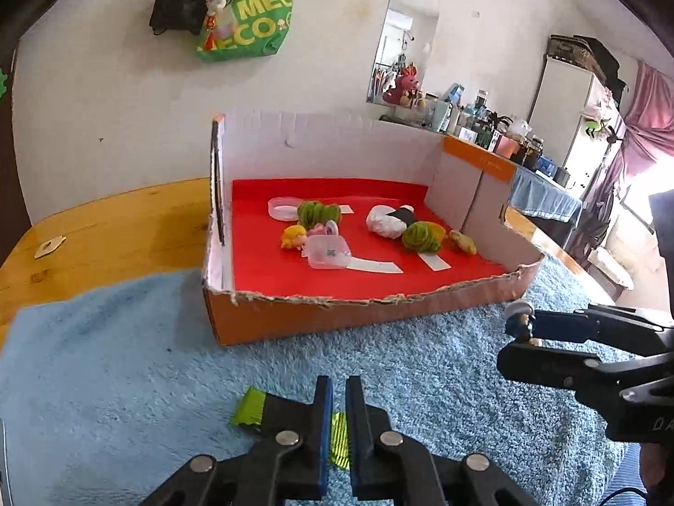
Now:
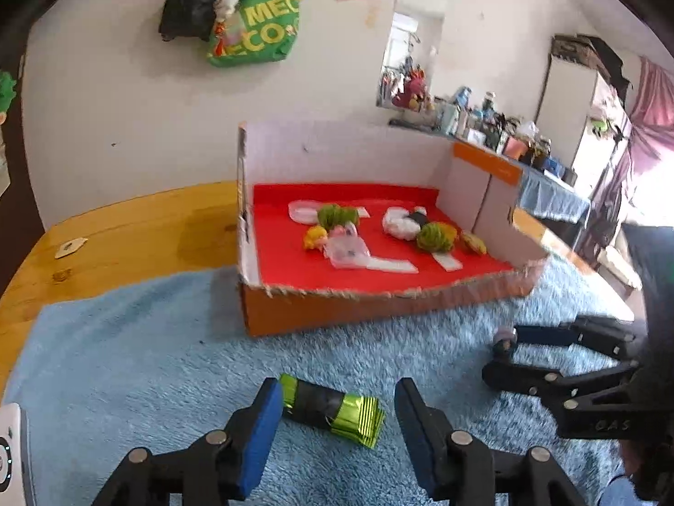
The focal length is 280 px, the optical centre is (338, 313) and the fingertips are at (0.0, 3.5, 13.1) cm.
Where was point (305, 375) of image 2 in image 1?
[276, 387]
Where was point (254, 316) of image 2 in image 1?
[221, 323]
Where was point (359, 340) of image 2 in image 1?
[337, 349]
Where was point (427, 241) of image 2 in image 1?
[414, 241]
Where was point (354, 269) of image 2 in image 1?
[333, 269]
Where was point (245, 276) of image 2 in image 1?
[208, 281]
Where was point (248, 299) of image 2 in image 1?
[213, 306]
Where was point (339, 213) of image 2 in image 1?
[320, 210]
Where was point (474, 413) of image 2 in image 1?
[460, 428]
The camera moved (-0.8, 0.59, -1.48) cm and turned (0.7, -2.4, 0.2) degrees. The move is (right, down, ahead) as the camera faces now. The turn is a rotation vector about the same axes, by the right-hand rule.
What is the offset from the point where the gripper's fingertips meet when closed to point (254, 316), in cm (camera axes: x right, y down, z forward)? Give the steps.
Match in image 1: (221, 323)
Lens distortion: too large to triangulate
Estimated depth ≈ 16.0 cm
Right of the camera ≈ -5.0 cm
Down from the camera ≈ 0.2 cm
Offset = (right, down, depth) - fingertips = (-5.0, 0.2, 16.0) - (0.0, 3.5, 13.1) = (-5.0, -3.3, 2.9) cm
If I closed now, would that point be between the fingertips? no
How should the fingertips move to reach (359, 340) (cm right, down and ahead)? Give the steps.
Match in image 1: (337, 349)
Lens distortion: small
Corrected for the turn = (337, 349) rotated by (-0.7, 2.4, -0.2) degrees = (349, 352)
Parallax in y = 352 - 340 = 12 px
Pixels from centre = 352 - 313 = 39 px
Depth = (focal length × move down - pixels from centre × move ahead) / parallax = (280 × 0.59 - 39 × (-1.48)) / 12 = (165.2 - (-57.72)) / 12 = 222.92 / 12 = 18.6 cm
Right of the camera = (x - centre x) × depth / focal length = (359 - 338) × 18.6 / 280 = 1.4 cm
Down from the camera = (y - centre y) × depth / focal length = (340 - 313) × 18.6 / 280 = 1.8 cm
Offset = (right, down, depth) - fingertips = (1.4, 1.8, 18.6) - (0.0, 3.5, 13.1) = (1.4, -1.7, 5.5) cm
If I closed now, would that point be between the fingertips? no
